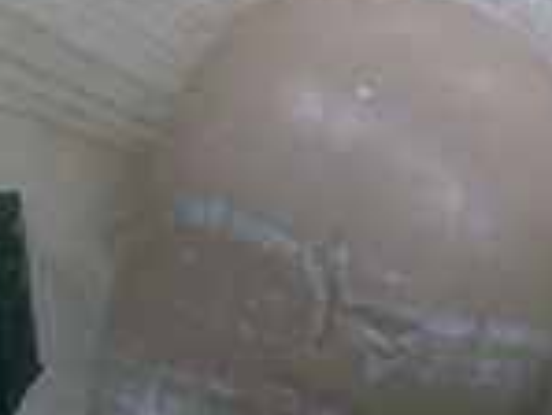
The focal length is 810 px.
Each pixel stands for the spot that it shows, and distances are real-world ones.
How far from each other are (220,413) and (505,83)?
4.4 centimetres

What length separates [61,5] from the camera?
118mm

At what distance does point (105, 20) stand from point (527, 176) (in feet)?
0.221

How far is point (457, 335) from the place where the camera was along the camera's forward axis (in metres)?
0.077

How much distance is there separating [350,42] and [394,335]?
29 mm

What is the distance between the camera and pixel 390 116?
77 mm

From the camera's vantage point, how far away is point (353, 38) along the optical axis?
3.17 inches

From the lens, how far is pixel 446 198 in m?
0.077

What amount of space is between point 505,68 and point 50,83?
0.068 meters

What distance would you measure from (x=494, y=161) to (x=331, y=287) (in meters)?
0.020

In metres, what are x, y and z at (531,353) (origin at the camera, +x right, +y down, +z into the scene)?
(0.026, 0.015, 0.080)

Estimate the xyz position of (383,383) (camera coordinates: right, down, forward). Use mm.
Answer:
(10, 17, 78)

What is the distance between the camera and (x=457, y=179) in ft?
0.252

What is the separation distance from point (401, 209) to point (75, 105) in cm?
6.1

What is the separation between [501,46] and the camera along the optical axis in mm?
84

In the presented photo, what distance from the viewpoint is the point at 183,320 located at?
8.1 centimetres

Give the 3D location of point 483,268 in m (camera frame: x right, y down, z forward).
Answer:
(0.020, 0.006, 0.077)

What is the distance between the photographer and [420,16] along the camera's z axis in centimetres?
8.3
